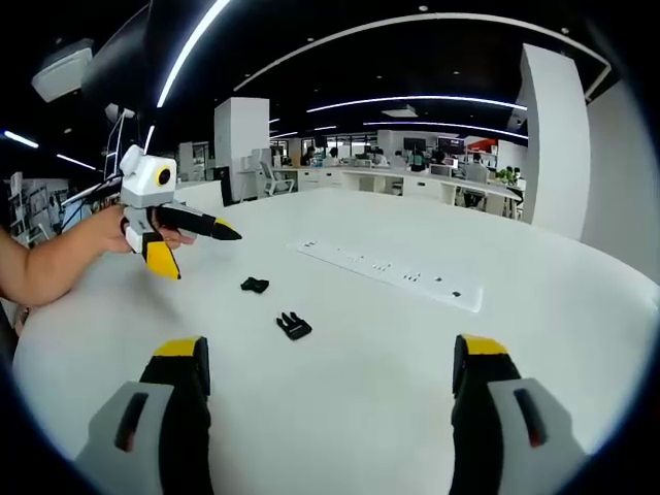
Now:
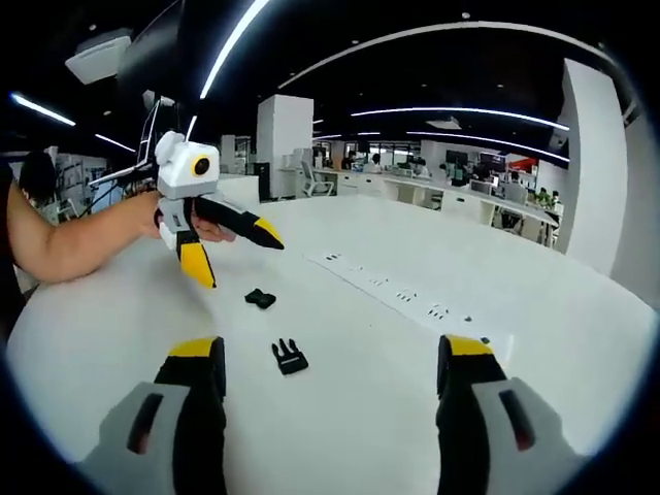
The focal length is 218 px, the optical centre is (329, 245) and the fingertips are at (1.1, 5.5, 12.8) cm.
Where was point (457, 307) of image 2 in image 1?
[428, 271]
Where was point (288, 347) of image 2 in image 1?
[290, 318]
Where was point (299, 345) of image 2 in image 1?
[299, 315]
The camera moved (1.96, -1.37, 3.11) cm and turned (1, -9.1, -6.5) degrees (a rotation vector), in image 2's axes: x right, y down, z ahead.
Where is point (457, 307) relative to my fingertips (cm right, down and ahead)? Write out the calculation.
Match in image 1: (428, 271)
Lens distortion: too large to triangulate
Estimated depth ≈ 20.2 cm
Right of the camera ≈ 14.1 cm
Down from the camera ≈ 6.8 cm
From the fingertips = (right, down, depth) − fingertips = (14.1, 6.8, 20.2) − (1.1, 5.5, 12.8) = (13.0, 1.3, 7.4) cm
Would closing now pinch that exact spot? no
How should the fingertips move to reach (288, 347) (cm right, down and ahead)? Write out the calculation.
Match in image 1: (290, 318)
Lens distortion: small
Corrected for the turn = (290, 318) rotated by (-1, 9.1, 6.5) degrees = (317, 318)
Disparity in x = 317 − 288 = 29 px
Pixels from centre = 317 − 329 = -12 px
Depth = (focal length × move right − pixels from centre × move ahead) ÷ disparity = (218 × 1.96 − (-12) × 3.11) ÷ 29 = (427.28 − (-37.32)) ÷ 29 = 464.6 ÷ 29 = 16.0 cm
Right of the camera ≈ -3.3 cm
Down from the camera ≈ 8.2 cm
From the fingertips = (right, down, depth) − fingertips = (-3.3, 8.2, 16.0) − (1.1, 5.5, 12.8) = (-4.4, 2.7, 3.2) cm
Would closing now pinch that exact spot? no
